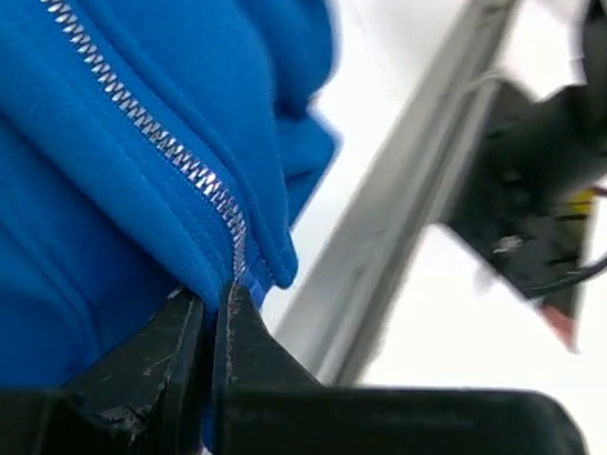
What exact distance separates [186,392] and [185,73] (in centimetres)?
8.5

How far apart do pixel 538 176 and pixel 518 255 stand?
0.190 ft

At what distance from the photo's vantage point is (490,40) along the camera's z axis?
57.8 centimetres

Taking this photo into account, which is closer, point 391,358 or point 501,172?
point 391,358

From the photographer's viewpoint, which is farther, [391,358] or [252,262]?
[391,358]

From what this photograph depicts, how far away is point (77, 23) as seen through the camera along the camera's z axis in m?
0.124

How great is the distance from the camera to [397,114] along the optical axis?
409 mm

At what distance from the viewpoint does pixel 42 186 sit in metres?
0.125

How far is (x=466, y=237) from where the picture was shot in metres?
0.372

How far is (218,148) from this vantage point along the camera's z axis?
142 millimetres

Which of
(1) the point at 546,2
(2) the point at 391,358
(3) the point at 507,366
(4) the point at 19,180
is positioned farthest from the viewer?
(1) the point at 546,2

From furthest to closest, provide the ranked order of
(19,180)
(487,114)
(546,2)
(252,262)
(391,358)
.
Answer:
(546,2), (487,114), (391,358), (252,262), (19,180)

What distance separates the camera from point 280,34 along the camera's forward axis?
0.263 m

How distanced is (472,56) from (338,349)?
0.356m

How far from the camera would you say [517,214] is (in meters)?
0.406

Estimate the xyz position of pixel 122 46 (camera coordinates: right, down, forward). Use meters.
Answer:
(-0.040, -0.040, 0.131)

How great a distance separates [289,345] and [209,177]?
158 millimetres

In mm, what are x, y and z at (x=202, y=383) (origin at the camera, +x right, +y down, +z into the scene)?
(-19, 28, 109)

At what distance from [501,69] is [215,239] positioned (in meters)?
0.449

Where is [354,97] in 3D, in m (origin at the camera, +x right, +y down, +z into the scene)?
(0.031, -0.083, 0.390)

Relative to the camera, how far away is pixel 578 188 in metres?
0.409

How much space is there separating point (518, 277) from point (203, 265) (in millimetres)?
299

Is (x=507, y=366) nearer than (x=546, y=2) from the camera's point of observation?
Yes
